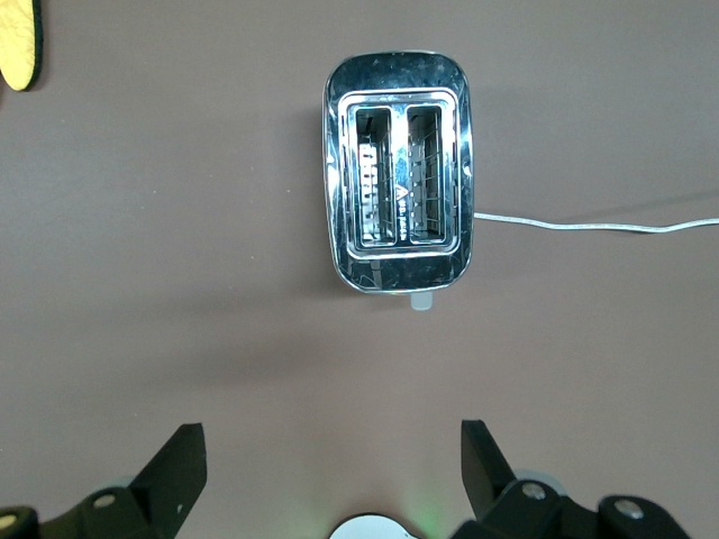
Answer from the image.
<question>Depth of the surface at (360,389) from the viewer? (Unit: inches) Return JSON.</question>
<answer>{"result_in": 26.6}</answer>
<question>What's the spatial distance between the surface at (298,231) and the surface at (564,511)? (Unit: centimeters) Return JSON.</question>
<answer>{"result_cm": 56.4}</answer>
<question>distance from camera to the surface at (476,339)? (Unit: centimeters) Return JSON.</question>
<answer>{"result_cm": 67.0}</answer>
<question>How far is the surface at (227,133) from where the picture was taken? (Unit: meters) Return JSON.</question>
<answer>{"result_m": 0.609}</answer>
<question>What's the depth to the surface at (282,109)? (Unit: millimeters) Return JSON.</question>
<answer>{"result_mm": 607}</answer>
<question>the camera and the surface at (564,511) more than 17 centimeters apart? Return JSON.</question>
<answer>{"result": false}</answer>
